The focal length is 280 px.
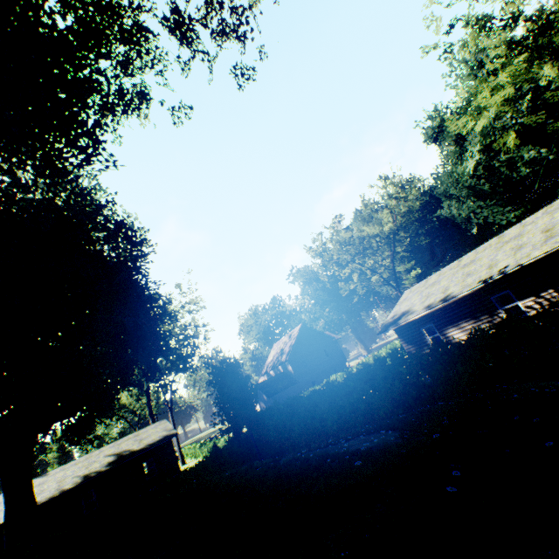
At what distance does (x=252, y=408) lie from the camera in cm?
2127

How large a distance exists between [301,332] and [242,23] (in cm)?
4156

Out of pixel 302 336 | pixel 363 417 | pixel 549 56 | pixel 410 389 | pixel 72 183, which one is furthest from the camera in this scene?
pixel 302 336

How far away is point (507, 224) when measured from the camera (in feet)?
184

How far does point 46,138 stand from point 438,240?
7980 centimetres

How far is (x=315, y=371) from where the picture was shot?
146 ft

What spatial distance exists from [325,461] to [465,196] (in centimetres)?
5573

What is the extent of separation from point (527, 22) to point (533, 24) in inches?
19.0

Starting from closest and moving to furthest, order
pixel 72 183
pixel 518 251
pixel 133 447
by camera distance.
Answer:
pixel 72 183, pixel 518 251, pixel 133 447

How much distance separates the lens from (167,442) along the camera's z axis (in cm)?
2914

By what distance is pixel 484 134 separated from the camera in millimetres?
43562

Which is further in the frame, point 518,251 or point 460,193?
point 460,193

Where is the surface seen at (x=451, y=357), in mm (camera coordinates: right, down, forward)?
(5656, 2576, 9211)

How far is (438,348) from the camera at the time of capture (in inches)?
428

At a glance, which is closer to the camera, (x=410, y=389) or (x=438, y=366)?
(x=438, y=366)

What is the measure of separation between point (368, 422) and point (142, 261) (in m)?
20.6

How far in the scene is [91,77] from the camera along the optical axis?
1391 cm

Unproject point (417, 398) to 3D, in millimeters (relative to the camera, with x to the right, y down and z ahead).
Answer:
(5294, 4559, 10688)

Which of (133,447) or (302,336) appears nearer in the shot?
(133,447)

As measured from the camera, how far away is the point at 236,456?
23.3m

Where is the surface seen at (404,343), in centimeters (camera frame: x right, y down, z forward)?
(948, 486, 2114)

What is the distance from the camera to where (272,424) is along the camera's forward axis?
794 inches

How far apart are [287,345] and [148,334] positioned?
26545mm
